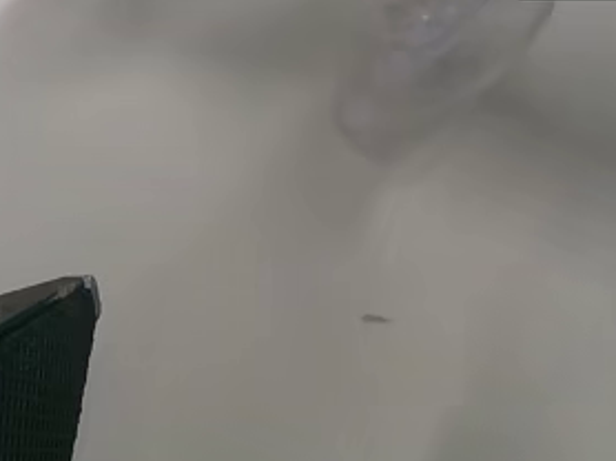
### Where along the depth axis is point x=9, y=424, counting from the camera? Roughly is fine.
8 cm

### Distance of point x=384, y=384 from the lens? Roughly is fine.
18 cm

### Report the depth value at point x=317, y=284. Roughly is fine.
20 cm

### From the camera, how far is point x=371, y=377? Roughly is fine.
18 cm

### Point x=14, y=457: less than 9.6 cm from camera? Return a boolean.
true

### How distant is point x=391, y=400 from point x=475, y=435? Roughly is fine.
2 cm

